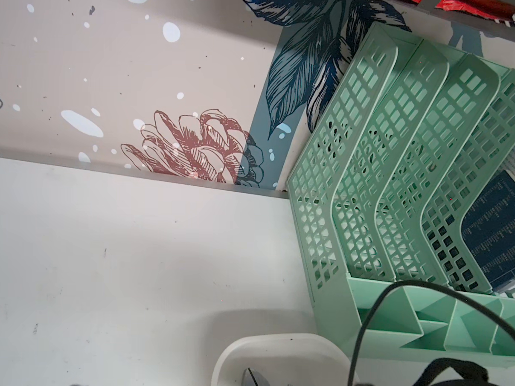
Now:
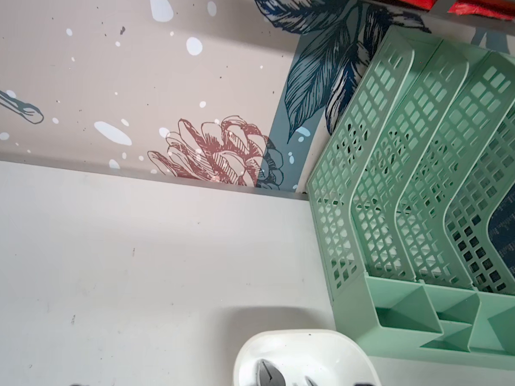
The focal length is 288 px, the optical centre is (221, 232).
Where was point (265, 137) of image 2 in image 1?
[245, 132]
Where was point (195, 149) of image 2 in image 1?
[172, 143]
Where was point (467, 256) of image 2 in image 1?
[441, 255]
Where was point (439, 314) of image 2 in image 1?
[418, 314]
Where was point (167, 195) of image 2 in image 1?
[141, 192]
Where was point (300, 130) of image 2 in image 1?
[281, 127]
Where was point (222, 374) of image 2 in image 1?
[200, 384]
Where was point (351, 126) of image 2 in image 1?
[332, 124]
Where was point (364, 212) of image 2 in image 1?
[344, 211]
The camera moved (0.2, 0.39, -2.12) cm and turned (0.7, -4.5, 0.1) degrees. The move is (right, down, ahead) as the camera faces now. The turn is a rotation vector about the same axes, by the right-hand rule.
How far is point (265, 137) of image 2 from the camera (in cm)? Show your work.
In image 1: (245, 132)
Lens distortion: small, but non-square pixels can throw off triangulation
Depth by eye ≈ 53.9 cm
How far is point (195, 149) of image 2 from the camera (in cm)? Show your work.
In image 1: (172, 143)
Lens distortion: small
Without the rotation = (172, 143) rotated by (-0.7, 4.5, -0.1) degrees = (195, 148)
Shift in y = 148 - 149 = -1 px, too small to triangulate
Depth by eye ≈ 54.7 cm
